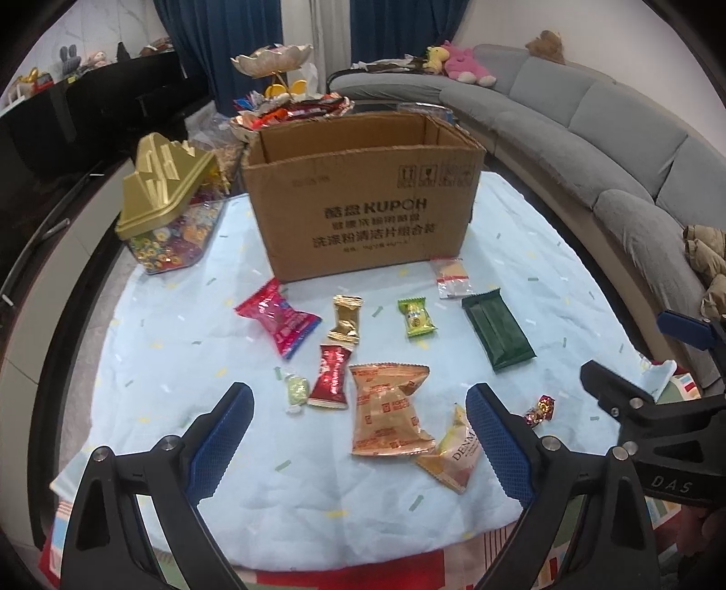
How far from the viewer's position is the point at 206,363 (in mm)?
259

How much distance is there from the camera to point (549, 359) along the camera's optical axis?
24.7cm

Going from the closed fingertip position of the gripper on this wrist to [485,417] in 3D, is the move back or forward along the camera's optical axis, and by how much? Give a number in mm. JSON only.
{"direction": "back", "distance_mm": 37}

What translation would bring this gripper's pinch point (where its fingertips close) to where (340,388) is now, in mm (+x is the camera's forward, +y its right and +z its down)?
(101, -17, 34)

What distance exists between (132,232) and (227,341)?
0.716 feet

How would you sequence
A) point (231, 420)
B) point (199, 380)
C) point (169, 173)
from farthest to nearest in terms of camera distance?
1. point (169, 173)
2. point (199, 380)
3. point (231, 420)

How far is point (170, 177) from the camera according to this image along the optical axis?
293 mm

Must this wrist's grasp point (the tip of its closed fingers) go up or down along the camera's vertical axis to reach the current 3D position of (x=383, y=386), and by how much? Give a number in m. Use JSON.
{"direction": "down", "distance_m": 0.024}

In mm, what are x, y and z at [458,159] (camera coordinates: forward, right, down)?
(226, 93, -141)

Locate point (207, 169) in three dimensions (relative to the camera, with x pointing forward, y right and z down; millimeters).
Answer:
(361, -246, -224)

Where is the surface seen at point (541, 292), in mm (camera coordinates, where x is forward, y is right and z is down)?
(301, 230, -20)

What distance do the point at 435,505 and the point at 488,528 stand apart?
0.05 meters

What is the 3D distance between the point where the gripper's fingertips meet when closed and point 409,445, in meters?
0.10

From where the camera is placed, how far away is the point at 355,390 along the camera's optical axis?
9.56 inches

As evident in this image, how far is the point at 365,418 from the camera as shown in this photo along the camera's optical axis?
8.02 inches

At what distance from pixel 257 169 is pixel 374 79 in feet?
6.22

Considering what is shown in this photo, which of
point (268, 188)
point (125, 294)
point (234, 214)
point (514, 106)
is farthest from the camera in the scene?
point (514, 106)

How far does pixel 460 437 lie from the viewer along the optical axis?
0.19 metres

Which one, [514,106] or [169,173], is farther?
[514,106]

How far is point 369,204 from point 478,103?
4.818 feet

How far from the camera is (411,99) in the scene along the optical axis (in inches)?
58.91

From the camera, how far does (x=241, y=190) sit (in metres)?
0.48

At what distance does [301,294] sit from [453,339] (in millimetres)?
173

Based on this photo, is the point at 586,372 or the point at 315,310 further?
the point at 315,310

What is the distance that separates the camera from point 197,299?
31.3cm

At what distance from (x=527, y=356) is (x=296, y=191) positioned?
0.28 meters

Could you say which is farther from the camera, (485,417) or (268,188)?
(268,188)
